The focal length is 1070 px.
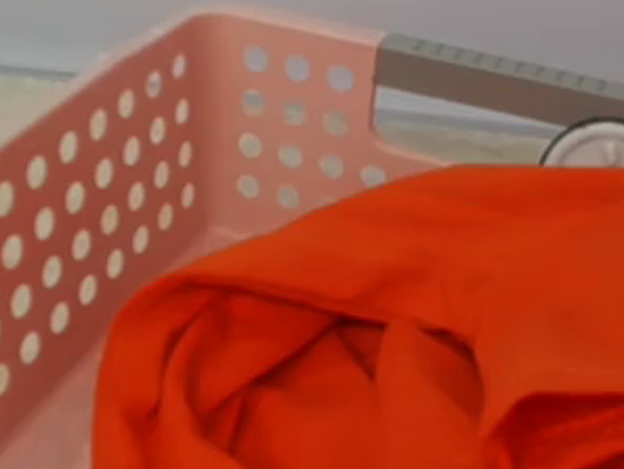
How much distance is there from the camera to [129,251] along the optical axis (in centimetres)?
32.6

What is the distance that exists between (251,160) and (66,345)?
8.8cm

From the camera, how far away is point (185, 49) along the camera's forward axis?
12.76 inches

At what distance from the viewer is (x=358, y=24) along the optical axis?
1.593 ft

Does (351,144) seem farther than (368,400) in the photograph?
Yes

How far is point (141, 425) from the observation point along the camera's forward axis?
24.7cm

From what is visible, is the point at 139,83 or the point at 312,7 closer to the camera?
the point at 139,83

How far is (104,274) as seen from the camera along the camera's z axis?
1.038 feet

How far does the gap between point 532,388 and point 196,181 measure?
0.187 metres

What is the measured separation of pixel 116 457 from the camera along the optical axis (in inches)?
9.31

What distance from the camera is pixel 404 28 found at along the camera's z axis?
48.3 cm

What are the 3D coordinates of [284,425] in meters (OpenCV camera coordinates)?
(-0.007, 0.047, 0.261)

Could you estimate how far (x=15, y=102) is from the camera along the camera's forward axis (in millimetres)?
452

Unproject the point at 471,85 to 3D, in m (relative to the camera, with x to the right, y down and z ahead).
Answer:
(0.050, -0.047, 0.330)

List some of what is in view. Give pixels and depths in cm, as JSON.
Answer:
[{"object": "crumpled T-shirt", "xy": [612, 383], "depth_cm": 18.5}, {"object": "gray handle strip", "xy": [503, 76], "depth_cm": 32.6}]

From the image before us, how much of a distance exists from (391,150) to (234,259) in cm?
9.1

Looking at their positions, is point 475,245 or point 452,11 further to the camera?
point 452,11

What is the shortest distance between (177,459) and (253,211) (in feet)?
0.446
